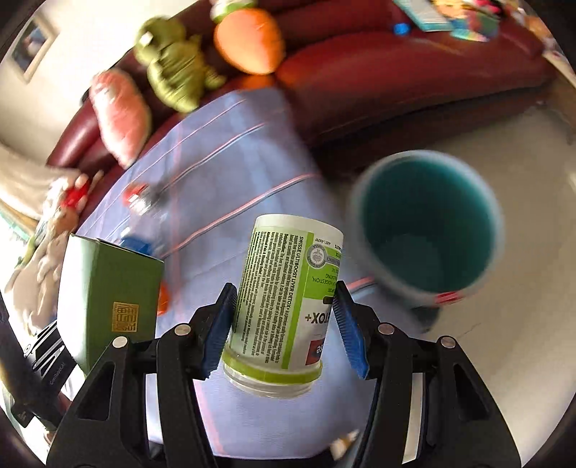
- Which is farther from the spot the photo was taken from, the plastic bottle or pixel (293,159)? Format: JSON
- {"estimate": "pixel (293,159)"}
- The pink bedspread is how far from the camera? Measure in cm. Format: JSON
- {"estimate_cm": null}
